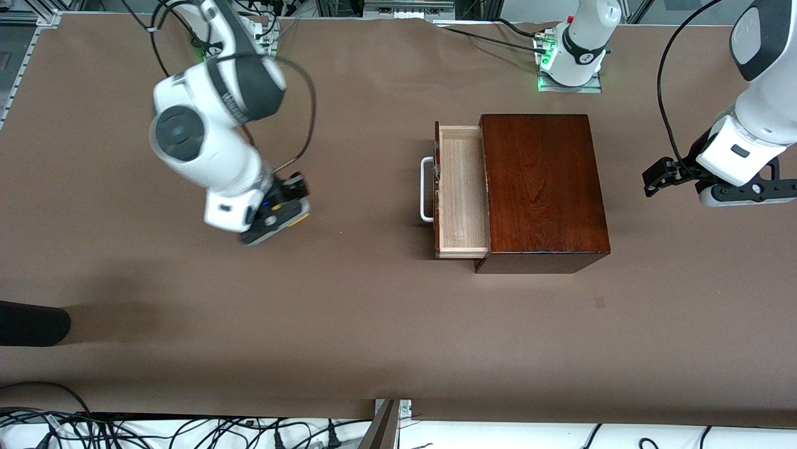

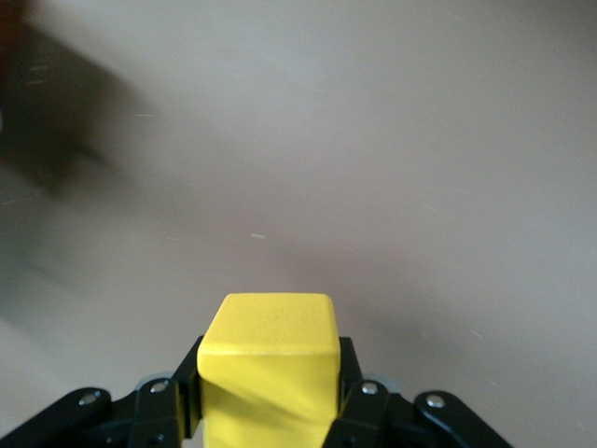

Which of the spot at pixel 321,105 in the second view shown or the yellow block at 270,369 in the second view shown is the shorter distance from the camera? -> yellow block at 270,369 in the second view shown
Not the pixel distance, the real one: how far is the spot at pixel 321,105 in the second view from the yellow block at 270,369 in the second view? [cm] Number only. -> 31.5
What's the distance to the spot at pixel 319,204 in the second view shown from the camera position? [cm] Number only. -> 39.9
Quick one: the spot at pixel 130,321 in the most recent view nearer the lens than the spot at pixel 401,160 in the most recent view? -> No
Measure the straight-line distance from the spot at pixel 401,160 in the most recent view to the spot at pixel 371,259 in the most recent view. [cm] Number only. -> 11.1
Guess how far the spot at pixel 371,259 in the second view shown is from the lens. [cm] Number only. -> 40.0
